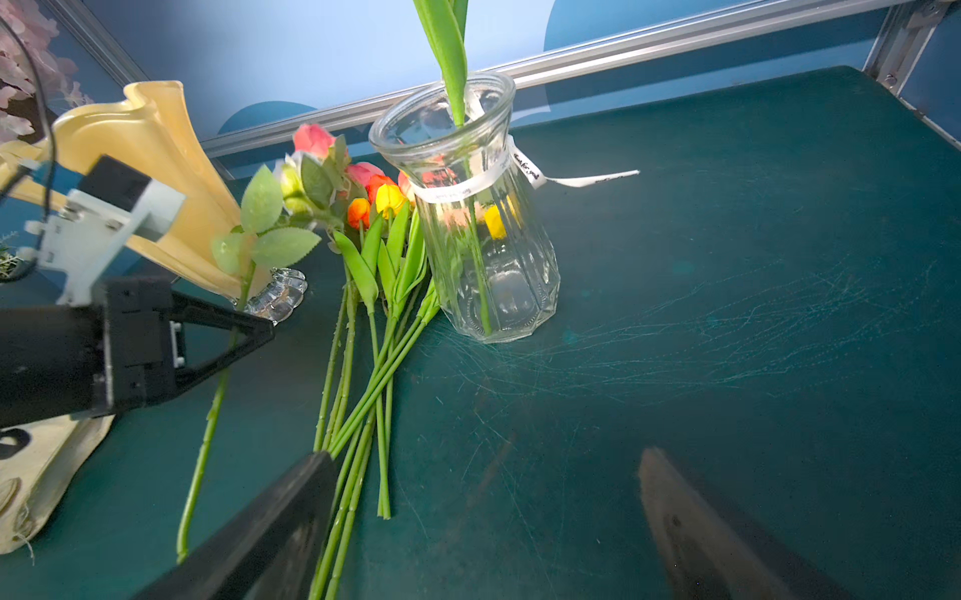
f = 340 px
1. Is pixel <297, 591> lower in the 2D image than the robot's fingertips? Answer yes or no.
Yes.
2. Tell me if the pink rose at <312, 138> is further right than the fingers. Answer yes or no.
no
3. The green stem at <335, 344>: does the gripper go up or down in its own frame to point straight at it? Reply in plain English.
It's down.
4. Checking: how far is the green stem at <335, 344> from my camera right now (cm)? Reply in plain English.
Looks like 34.8 centimetres.
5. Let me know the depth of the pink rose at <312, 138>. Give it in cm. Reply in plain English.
Estimated at 34.5 centimetres.
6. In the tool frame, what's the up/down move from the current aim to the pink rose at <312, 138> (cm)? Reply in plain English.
5.9 centimetres up relative to the gripper axis.
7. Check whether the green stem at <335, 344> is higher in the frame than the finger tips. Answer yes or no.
Yes.
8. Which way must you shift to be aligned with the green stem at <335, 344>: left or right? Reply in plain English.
Should be left.
